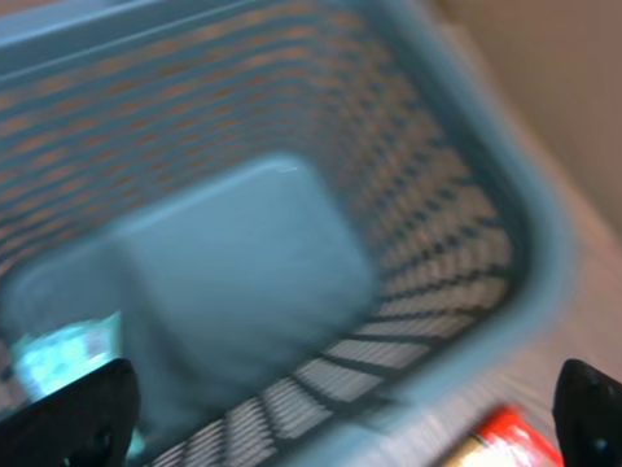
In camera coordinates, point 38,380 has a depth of 39 cm.
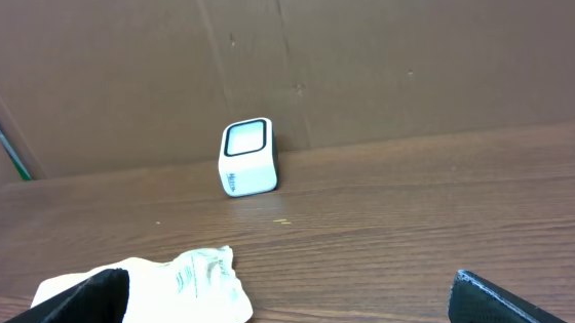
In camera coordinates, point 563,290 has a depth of 27 cm.
